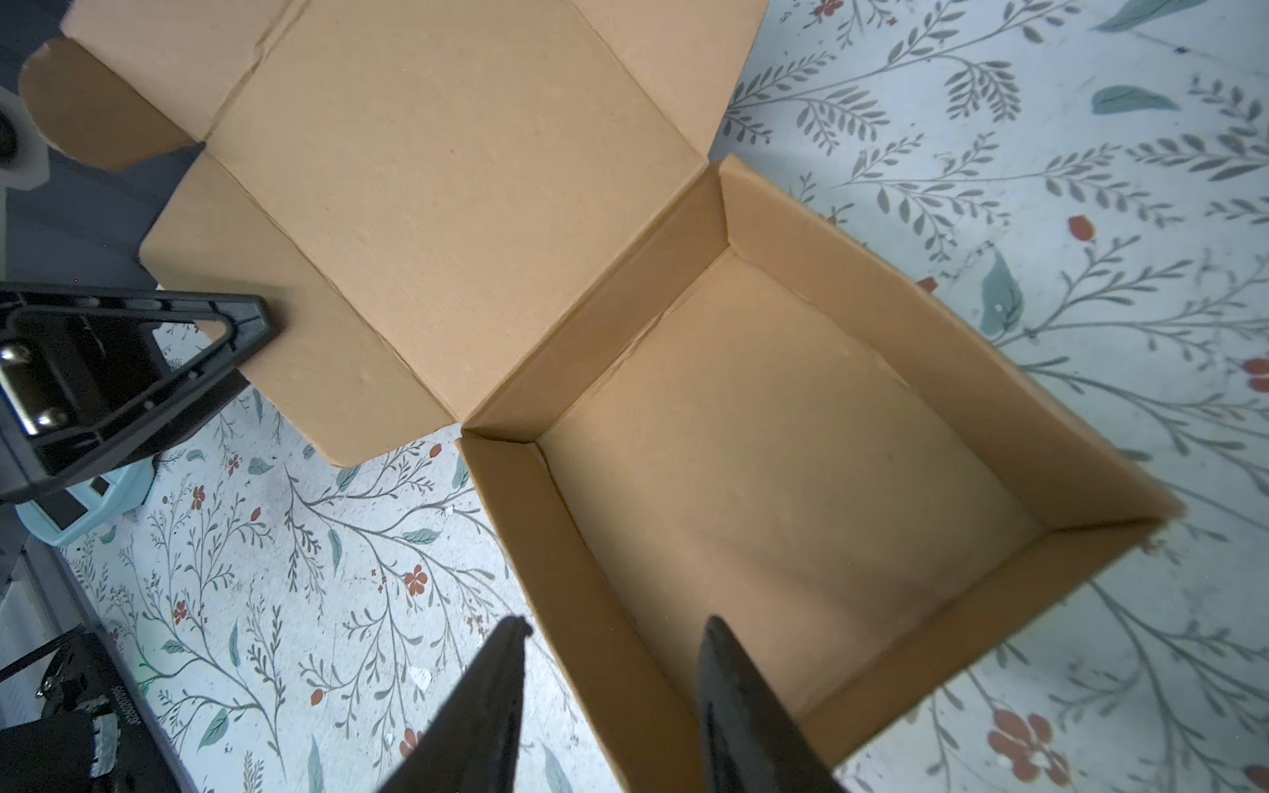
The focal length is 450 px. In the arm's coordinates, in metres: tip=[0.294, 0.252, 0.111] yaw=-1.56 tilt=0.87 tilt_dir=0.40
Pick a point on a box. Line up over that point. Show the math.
Box: at (751, 441)
Where the gripper would land: (708, 592)
Error right in the image ≈ 0.023 m
Error up in the image ≈ 0.055 m
Image right, in the arm's axes = (cos(yaw), sin(yaw)) = (cos(-1.56), sin(-1.56)) = (0.011, -1.000)
Image up, in the arm's axes = (-sin(yaw), cos(yaw)) = (1.000, 0.011)
Move = error right × image right + error up × image up = 0.023 × (0.011, -1.000) + 0.055 × (1.000, 0.011) = (0.055, -0.022) m
Target = tip + move = (0.294, 0.252) + (0.055, -0.022) = (0.349, 0.230) m
Length of the move = √(0.055² + (-0.022)²) = 0.059 m
Lined up already (within 0.02 m)? 0.059 ≥ 0.02, so no
